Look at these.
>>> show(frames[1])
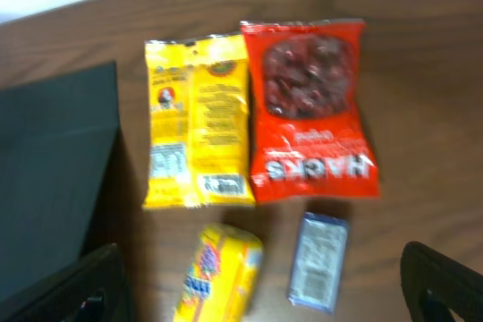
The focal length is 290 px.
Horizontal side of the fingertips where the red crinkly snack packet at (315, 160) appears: right
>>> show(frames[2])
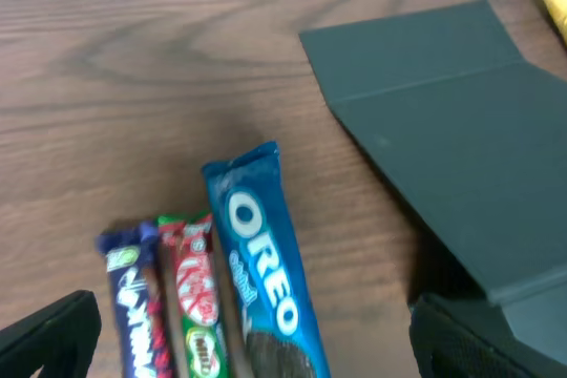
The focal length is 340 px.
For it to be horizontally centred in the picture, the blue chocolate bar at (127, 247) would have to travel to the right.
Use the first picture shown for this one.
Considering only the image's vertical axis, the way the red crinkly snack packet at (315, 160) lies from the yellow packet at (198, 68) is down.
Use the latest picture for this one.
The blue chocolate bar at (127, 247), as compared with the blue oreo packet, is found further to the left in the image.
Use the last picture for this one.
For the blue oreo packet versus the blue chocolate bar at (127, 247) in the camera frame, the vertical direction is up.
